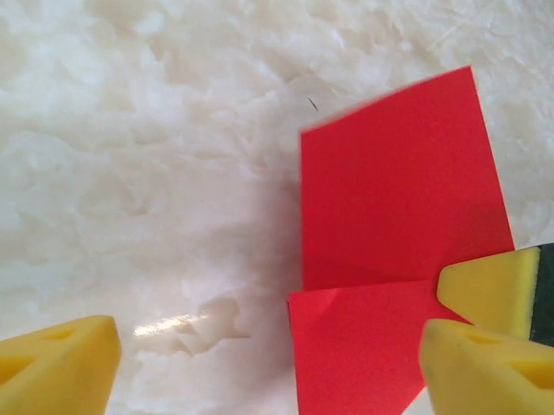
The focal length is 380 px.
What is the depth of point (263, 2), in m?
0.304
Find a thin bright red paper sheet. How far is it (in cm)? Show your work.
Location: (389, 188)
Opposite edges: (383, 99), (413, 398)
Span in pixels = √((413 − 383)² + (398 − 99)²) = 301 px
True span ≈ 13.5 cm
Depth = focal length × true span / span in pixels = 380 × 13.5 / 301 = 17.0 cm
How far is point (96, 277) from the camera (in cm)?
19.9
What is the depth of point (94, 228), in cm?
20.5
